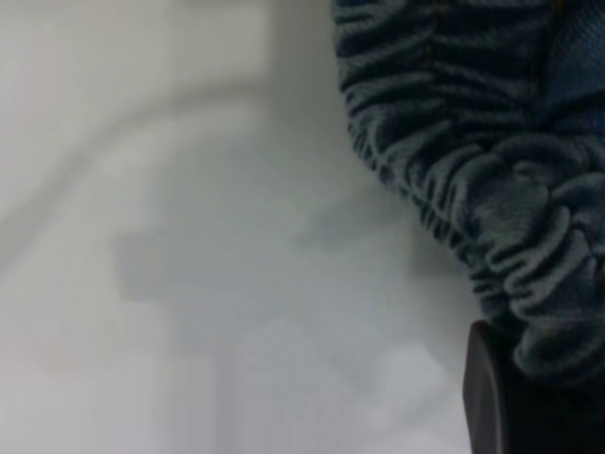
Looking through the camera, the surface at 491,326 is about 12.2 centimetres away.
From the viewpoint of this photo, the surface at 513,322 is 11.9 centimetres away.
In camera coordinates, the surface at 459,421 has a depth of 16.6 centimetres.
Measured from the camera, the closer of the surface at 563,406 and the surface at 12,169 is the surface at 563,406.
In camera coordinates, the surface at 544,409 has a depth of 9.5 centimetres.
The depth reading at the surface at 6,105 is 13.7 centimetres.
